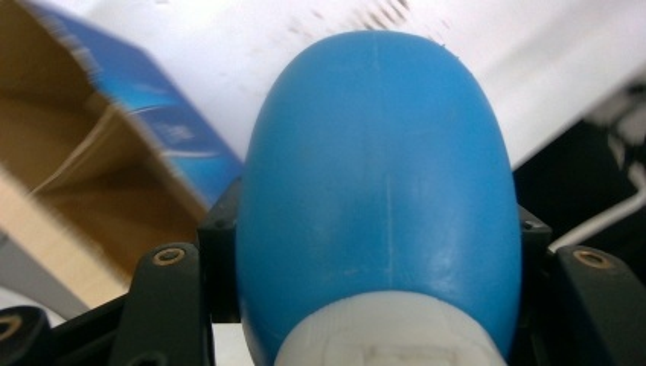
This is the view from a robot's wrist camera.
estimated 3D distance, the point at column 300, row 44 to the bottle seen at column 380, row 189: 13.9 inches.
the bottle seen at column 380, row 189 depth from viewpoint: 2.6 inches.
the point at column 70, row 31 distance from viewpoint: 9.8 inches.
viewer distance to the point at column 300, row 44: 14.8 inches.
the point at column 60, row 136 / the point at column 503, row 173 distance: 14.8 inches.
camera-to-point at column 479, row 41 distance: 14.9 inches.
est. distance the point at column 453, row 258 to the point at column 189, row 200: 15.4 inches.
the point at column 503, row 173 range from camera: 2.9 inches.
